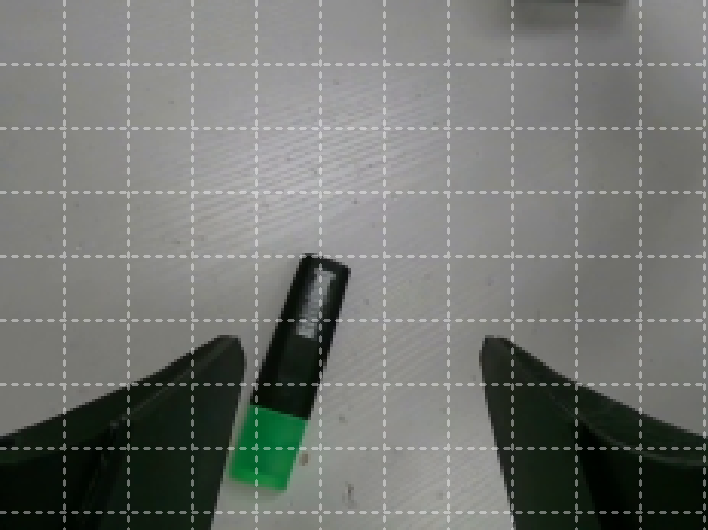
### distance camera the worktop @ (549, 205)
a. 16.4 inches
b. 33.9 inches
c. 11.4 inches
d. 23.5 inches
c

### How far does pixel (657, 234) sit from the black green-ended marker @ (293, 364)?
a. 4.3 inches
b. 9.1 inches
b

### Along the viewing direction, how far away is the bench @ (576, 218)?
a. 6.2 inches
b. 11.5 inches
b

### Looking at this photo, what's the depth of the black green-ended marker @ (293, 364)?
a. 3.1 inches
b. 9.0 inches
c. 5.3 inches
b

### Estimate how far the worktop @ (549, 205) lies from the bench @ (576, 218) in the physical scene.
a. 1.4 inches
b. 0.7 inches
b

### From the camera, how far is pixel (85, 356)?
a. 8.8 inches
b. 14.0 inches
a

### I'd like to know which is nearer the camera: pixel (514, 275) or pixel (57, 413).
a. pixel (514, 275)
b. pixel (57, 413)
b

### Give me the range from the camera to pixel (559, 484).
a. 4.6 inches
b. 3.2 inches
b

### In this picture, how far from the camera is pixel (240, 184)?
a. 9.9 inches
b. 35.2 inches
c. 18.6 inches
a

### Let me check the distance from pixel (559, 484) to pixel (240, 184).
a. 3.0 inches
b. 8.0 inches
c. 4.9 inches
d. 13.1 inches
b

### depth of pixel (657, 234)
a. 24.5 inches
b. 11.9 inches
b

